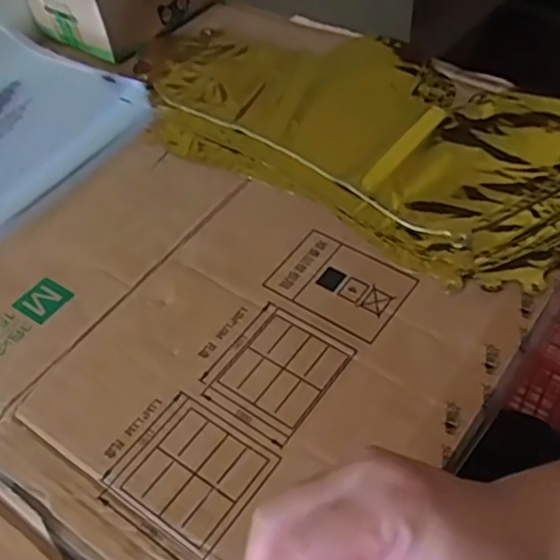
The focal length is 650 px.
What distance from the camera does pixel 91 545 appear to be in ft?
1.154

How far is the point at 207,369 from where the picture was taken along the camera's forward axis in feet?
1.383

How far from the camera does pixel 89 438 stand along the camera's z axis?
393 millimetres

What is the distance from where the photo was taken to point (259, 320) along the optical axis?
44.7 cm

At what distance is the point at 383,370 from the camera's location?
0.416m

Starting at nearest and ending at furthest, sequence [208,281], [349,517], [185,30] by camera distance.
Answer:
[349,517] < [208,281] < [185,30]

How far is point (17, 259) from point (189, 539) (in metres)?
0.267

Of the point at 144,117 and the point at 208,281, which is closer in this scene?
the point at 208,281

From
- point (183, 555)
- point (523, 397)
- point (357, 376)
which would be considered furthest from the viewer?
point (523, 397)

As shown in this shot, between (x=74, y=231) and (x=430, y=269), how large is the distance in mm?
275

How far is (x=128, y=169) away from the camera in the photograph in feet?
1.844

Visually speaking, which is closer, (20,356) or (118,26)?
(20,356)

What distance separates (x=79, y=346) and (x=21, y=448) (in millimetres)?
79

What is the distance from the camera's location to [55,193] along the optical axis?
0.549 metres

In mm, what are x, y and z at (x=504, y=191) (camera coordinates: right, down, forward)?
(176, -69, 521)

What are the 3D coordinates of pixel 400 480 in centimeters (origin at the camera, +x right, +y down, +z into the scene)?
(4.2, 7.1, 22.5)

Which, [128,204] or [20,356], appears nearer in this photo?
[20,356]

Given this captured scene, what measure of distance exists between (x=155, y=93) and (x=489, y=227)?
333 mm

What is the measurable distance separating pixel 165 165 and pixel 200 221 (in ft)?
0.263

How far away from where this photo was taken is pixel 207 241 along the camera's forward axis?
49.3cm

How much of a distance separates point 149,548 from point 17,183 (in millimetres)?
348

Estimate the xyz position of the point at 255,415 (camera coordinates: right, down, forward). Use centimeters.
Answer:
(-1.5, 8.5, 39.8)

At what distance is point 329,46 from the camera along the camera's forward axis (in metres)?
0.683
